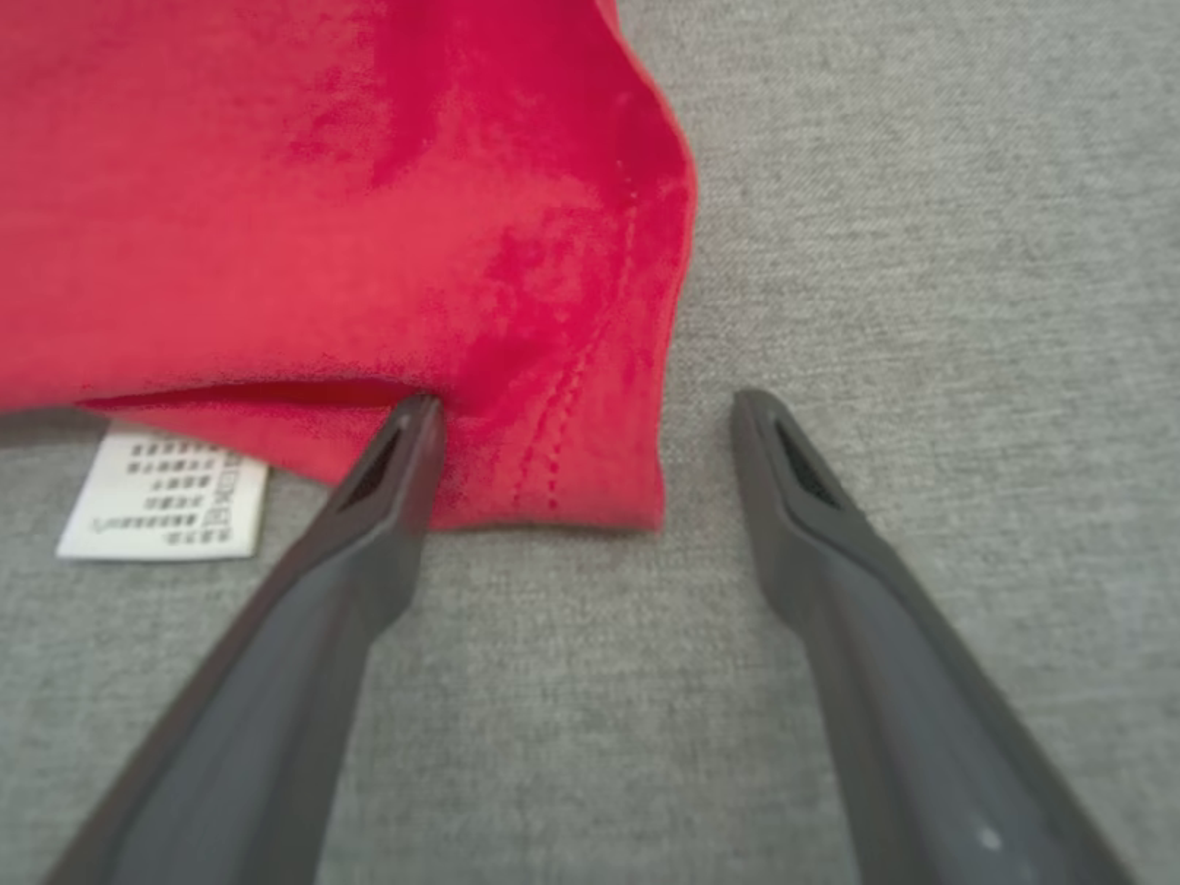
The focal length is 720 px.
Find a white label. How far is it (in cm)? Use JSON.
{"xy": [164, 492], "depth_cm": 10.1}
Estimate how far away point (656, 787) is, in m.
0.081
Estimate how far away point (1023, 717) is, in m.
0.080
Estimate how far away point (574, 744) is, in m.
0.084
